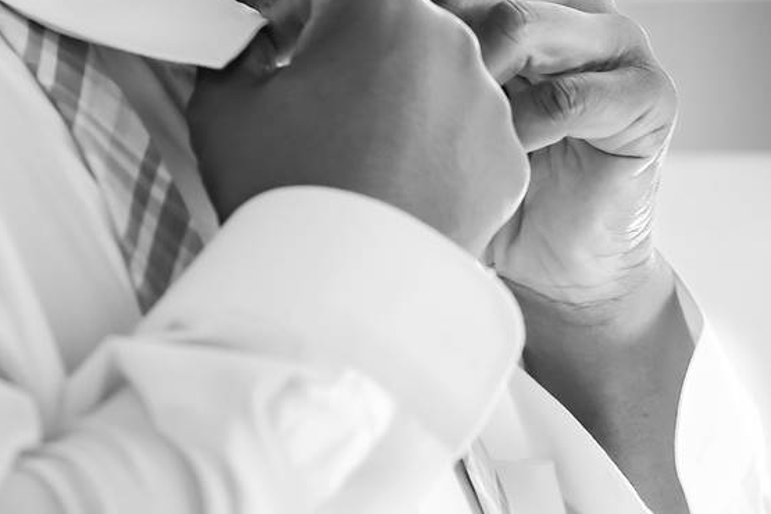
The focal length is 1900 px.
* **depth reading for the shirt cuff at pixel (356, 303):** 0.594 meters
